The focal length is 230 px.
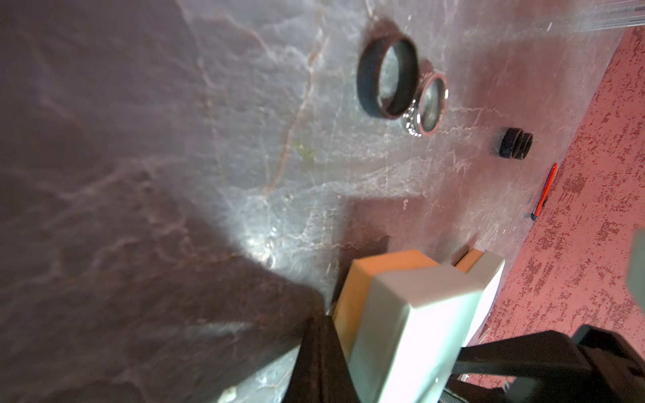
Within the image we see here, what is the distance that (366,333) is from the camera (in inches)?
3.23

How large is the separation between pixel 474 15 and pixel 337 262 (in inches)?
4.65

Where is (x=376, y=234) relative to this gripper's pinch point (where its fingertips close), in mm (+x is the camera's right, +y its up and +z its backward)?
(27, 35, -11)

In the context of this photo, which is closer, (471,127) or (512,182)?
(471,127)

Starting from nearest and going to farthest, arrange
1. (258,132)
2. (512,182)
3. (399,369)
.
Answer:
(258,132) → (399,369) → (512,182)

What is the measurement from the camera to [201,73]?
0.149ft

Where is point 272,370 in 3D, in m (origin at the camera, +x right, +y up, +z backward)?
(-0.019, -0.064, -0.090)

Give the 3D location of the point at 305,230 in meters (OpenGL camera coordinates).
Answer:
(-0.005, -0.010, -0.077)

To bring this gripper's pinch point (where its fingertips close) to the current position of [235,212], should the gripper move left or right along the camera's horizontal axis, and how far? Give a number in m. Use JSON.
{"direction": "left", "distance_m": 0.022}

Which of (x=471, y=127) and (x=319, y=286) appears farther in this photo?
(x=471, y=127)

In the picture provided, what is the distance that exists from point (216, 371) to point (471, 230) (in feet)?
0.72

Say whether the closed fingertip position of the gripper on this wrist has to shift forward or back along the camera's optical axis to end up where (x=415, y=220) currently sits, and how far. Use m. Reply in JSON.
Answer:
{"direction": "forward", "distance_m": 0.032}

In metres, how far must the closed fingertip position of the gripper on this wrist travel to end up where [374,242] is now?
0.04

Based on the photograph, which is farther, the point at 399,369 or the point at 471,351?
the point at 471,351

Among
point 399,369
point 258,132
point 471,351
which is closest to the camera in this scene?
point 258,132

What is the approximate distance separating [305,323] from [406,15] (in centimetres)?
11.2

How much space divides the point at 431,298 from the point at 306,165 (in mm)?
59

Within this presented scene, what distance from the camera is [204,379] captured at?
7.0 centimetres

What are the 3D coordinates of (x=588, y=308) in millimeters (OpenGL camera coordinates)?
(593, -223, -499)

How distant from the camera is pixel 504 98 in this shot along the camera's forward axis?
6.11 inches

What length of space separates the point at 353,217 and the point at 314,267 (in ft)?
0.08

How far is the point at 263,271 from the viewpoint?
7.1 cm

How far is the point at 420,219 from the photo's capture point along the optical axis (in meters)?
0.13

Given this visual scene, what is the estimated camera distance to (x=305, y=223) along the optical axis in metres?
0.08

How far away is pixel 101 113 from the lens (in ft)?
0.13

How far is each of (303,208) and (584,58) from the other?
0.42m

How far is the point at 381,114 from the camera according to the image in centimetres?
7.3
